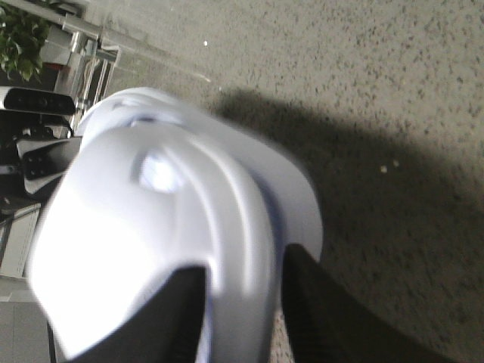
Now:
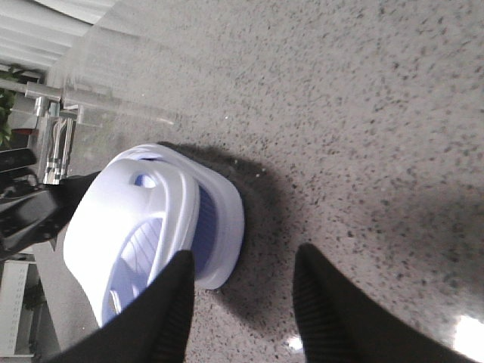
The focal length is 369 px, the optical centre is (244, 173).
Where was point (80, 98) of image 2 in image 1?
[120, 40]
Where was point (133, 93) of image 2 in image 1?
[189, 41]
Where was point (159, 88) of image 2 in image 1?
[227, 38]
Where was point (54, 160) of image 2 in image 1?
[83, 101]
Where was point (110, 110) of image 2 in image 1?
[157, 57]
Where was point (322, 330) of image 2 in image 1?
on the gripper
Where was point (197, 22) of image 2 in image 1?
out of view
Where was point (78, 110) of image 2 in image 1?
[117, 52]
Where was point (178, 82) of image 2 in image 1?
[255, 34]
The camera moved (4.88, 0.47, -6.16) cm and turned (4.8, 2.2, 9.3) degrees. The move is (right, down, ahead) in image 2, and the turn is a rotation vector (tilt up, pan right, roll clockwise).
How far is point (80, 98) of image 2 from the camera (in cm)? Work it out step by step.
In image 1: (120, 40)
Lens distortion: small
Without the rotation = (120, 40) rotated by (-4.8, -2.2, -9.3) degrees = (90, 95)
Disparity in x = 90 - 80 = 10 px
Pixels from centre = 90 - 244 = -154 px
Depth = (focal length · move right - pixels from centre · move ahead) / disparity = (369 · 4.88 - (-154) · (-6.16)) / 10 = (1800.72 - 948.64) / 10 = 852.08 / 10 = 85.2 cm
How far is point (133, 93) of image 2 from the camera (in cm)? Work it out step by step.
In image 1: (189, 41)
Lens distortion: small
Without the rotation = (189, 41) rotated by (-4.8, -2.2, -9.3) degrees = (158, 85)
Disparity in x = 158 - 133 = 25 px
Pixels from centre = 158 - 244 = -86 px
Depth = (focal length · move right - pixels from centre · move ahead) / disparity = (369 · 4.88 - (-86) · (-6.16)) / 25 = (1800.72 - 529.76) / 25 = 1270.96 / 25 = 50.8 cm
